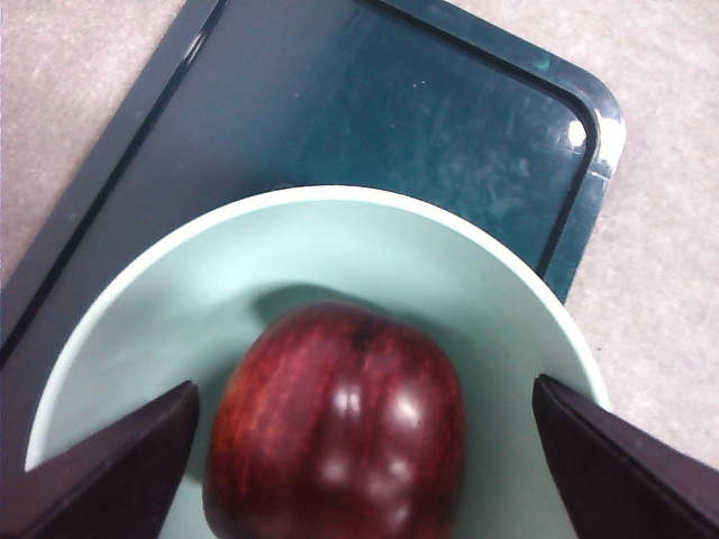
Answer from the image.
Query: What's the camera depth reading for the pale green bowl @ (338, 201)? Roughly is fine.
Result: ~12 centimetres.
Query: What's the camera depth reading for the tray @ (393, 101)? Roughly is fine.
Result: ~19 centimetres.
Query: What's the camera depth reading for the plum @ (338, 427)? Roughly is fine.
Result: ~11 centimetres.
